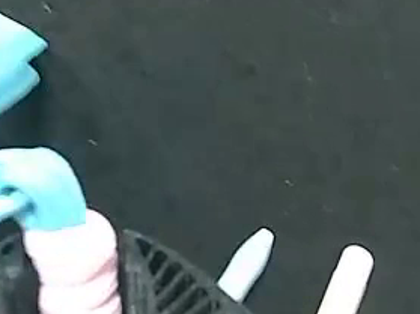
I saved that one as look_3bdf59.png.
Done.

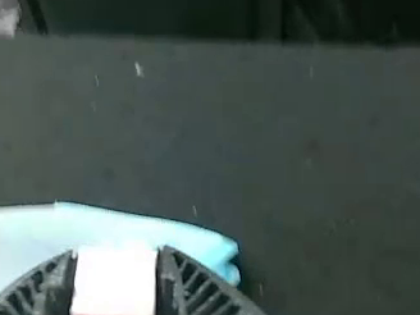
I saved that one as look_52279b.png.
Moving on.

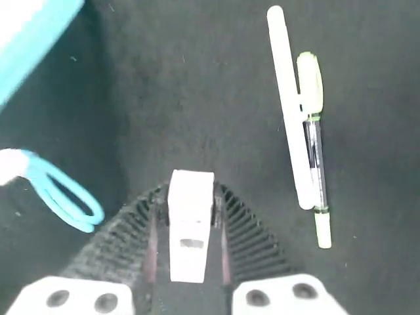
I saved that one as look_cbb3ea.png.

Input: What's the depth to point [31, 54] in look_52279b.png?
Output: 50.2 centimetres.
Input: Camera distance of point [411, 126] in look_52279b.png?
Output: 38.3 centimetres.
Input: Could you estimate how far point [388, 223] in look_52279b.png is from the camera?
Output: 33.0 centimetres.
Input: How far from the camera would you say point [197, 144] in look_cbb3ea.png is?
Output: 22.2 centimetres.
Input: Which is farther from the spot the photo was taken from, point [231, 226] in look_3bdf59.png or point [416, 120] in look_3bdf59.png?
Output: Point [416, 120] in look_3bdf59.png.
